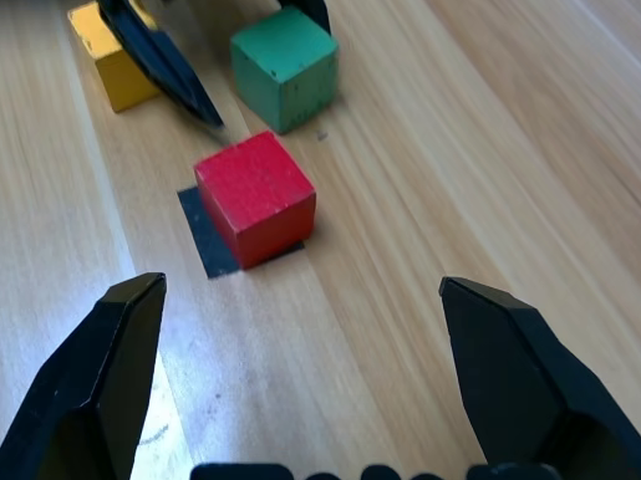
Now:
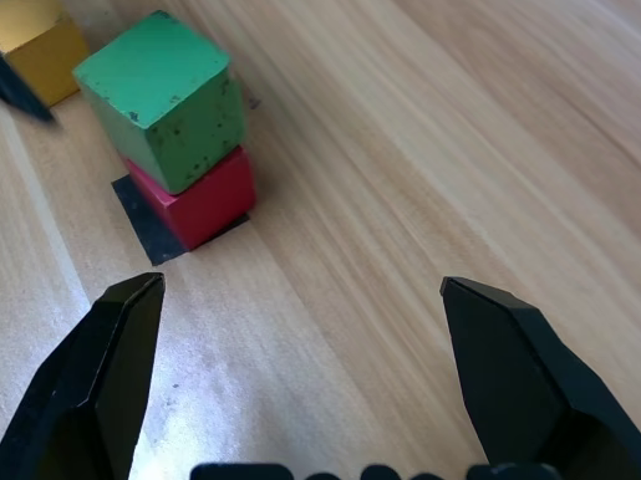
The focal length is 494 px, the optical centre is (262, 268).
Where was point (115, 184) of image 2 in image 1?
[180, 194]
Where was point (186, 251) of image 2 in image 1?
[241, 269]
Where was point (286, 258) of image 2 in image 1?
[334, 290]
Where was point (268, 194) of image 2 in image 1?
[323, 226]
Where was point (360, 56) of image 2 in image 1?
[426, 104]
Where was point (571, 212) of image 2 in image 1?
[608, 288]
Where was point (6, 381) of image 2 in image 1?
hidden
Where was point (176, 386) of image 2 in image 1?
[218, 396]
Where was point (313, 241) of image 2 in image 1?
[360, 278]
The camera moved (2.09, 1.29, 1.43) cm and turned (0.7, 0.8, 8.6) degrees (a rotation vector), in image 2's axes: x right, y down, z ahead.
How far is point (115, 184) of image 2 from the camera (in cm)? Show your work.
In image 1: (180, 194)
Lens distortion: small
Without the rotation = (180, 194) rotated by (-0.7, -0.8, -8.6) degrees = (163, 214)
Parallax in x = 163 − 115 = 48 px
Pixels from centre = 163 − 262 = -99 px
Depth = (focal length × move right − pixels from centre × move ahead) / parallax = (494 × 2.09 − (-99) × 1.43) / 48 = (1032.46 − (-141.57)) / 48 = 1174.03 / 48 = 24.5 cm
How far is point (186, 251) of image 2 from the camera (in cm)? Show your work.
In image 1: (241, 269)
Lens distortion: small
Without the rotation = (241, 269) rotated by (-0.7, -0.8, -8.6) degrees = (235, 279)
Parallax in x = 235 − 186 = 49 px
Pixels from centre = 235 − 262 = -27 px
Depth = (focal length × move right − pixels from centre × move ahead) / parallax = (494 × 2.09 − (-27) × 1.43) / 49 = (1032.46 − (-38.61)) / 49 = 1071.07 / 49 = 21.9 cm
